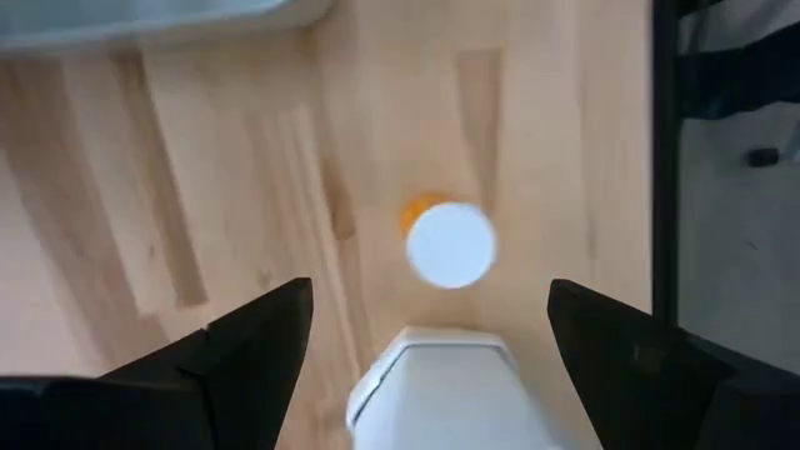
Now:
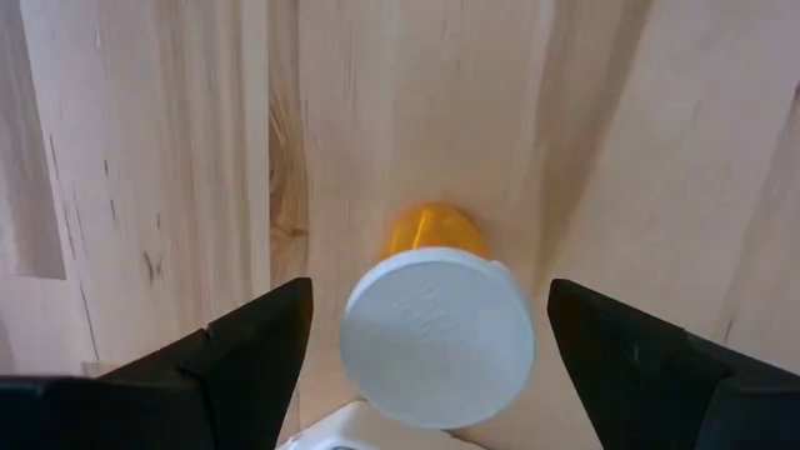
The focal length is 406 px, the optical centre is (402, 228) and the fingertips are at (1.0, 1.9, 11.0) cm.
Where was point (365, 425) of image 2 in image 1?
[416, 332]
